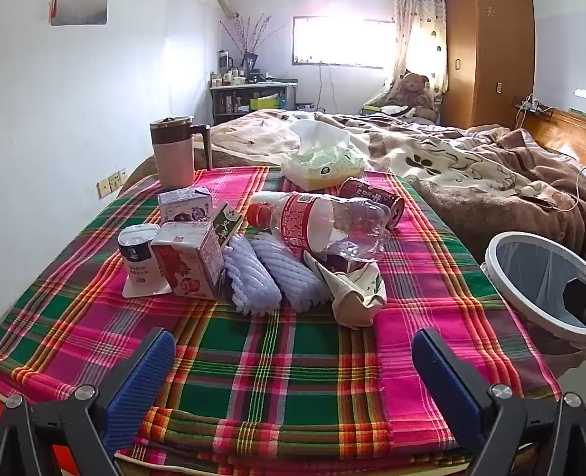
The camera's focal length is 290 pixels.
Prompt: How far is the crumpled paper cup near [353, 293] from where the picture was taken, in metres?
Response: 0.215

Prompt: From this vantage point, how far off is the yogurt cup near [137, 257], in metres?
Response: 0.255

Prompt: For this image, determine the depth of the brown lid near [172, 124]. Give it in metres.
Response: 0.479

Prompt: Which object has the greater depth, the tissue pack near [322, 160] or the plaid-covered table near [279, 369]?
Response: tissue pack

